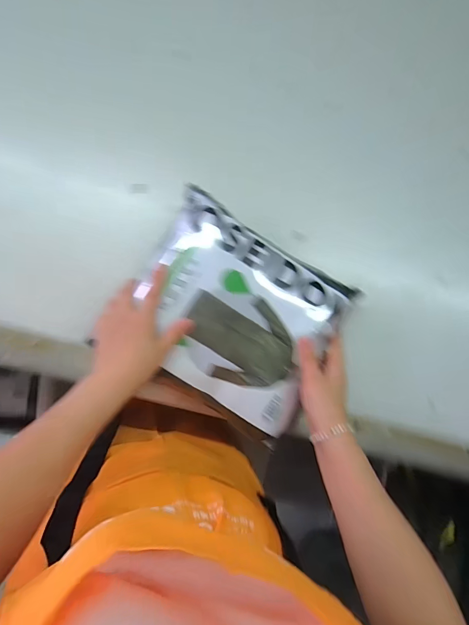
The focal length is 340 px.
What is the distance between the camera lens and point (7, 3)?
0.509 meters

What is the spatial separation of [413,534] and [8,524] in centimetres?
36.7

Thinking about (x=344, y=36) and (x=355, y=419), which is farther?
(x=344, y=36)

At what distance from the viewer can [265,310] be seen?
0.420m

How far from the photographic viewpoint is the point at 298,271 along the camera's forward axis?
0.436m

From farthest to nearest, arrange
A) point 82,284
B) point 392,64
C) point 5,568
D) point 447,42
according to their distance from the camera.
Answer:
1. point 392,64
2. point 447,42
3. point 82,284
4. point 5,568

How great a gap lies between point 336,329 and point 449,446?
0.274 m

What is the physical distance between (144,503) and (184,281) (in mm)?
249

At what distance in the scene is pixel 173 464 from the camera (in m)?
0.457

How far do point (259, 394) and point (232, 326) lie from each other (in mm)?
93

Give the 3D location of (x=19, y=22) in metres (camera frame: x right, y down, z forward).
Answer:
(-0.334, -0.450, 0.524)

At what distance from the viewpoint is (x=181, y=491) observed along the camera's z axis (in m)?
0.375

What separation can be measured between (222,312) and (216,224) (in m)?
0.113

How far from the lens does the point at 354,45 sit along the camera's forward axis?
40.03 inches

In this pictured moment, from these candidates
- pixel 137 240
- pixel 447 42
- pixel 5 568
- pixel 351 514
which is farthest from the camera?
pixel 447 42

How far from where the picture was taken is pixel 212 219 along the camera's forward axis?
42.9cm

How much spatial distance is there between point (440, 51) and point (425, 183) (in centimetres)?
33.0

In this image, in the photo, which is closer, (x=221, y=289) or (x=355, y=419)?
(x=221, y=289)

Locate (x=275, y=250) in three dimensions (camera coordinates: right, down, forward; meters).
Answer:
(0.054, -0.081, 0.441)

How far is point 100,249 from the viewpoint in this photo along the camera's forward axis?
0.667m

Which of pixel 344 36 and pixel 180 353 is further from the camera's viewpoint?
pixel 344 36

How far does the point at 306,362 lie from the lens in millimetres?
414

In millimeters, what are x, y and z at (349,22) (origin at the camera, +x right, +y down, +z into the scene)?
(340, -860, 1002)
